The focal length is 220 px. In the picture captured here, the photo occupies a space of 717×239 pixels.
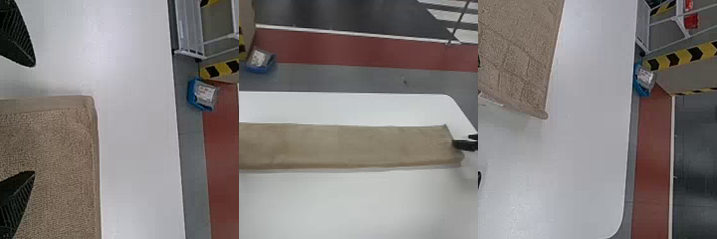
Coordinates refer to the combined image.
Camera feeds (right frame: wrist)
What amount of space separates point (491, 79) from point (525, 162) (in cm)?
9.5

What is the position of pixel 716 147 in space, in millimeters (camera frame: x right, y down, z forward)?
(2417, 564, 4857)

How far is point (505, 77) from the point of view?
211mm

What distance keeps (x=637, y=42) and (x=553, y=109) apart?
2.069 metres

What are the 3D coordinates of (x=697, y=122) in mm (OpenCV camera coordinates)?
(1633, 40, 3865)

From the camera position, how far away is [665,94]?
282.1 centimetres

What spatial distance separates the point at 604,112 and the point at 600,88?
4.0 cm

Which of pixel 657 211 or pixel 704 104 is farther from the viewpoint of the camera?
pixel 704 104

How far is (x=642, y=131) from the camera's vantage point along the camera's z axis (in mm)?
2240

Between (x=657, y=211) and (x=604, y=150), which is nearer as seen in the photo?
(x=604, y=150)

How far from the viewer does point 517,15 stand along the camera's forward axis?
223 millimetres

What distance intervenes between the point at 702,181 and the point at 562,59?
13.345 feet

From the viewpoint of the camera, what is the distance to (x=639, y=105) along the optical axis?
2.236 metres

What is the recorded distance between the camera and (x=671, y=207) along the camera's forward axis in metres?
2.683

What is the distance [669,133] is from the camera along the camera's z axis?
2.813 meters

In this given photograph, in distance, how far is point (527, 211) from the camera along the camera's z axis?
0.733 ft

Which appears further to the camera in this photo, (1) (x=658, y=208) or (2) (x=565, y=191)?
(1) (x=658, y=208)
